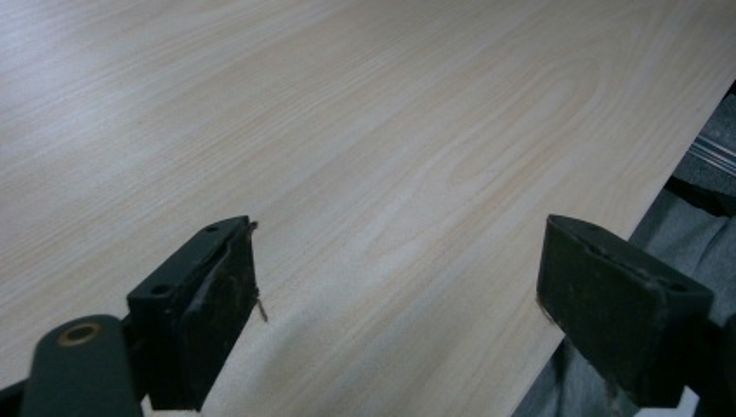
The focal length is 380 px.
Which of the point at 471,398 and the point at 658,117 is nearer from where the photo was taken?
the point at 471,398

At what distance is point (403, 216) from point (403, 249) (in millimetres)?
15

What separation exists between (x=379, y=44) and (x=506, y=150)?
0.096 metres

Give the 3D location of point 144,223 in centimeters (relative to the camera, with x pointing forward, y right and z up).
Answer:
(13.8, -8.2, -0.6)

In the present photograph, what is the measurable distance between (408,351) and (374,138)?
93mm

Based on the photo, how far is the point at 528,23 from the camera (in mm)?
236

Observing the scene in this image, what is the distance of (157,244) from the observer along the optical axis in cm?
13.4

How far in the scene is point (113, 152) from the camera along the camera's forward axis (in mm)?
157

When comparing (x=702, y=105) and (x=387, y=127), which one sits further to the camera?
(x=702, y=105)

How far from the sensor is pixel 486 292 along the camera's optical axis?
131mm

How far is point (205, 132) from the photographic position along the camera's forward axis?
16.6 cm

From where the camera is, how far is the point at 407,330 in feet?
0.400

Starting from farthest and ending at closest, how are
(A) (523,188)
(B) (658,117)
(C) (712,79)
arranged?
(C) (712,79)
(B) (658,117)
(A) (523,188)

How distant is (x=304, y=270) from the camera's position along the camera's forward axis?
5.17 inches

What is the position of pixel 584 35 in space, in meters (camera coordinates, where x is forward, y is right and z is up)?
(0.232, 0.136, 0.107)

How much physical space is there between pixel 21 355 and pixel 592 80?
269 mm

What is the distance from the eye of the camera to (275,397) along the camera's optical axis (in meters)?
0.108

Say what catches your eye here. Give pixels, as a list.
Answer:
- grey sleeve (695,226)
